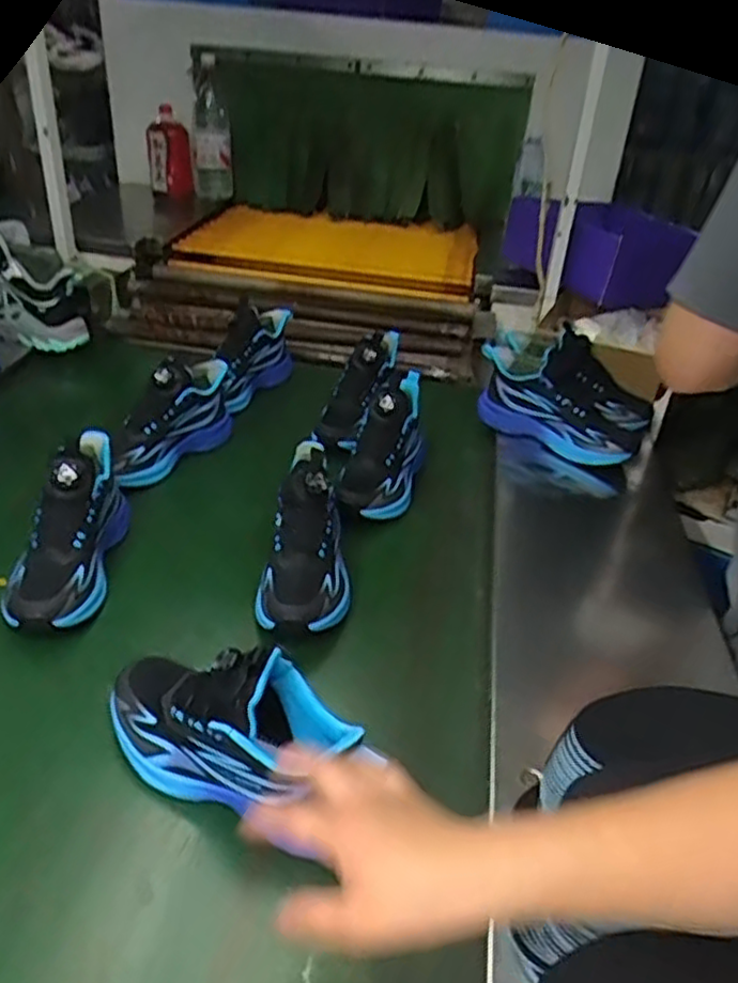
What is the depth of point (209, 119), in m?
1.576
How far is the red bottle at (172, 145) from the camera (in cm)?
157.4
